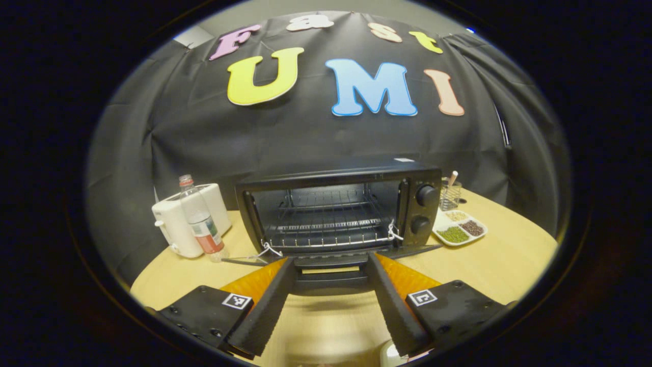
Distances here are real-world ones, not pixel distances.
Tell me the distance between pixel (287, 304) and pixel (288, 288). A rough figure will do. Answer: 6 inches.
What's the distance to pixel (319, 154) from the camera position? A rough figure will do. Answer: 23 inches.
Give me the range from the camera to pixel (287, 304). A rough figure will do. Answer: 8 inches.
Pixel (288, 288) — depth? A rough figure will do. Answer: 4 inches.
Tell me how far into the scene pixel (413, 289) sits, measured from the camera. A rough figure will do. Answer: 3 inches.
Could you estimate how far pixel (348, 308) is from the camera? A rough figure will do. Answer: 8 inches.
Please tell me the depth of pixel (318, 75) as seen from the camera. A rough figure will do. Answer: 20 inches.
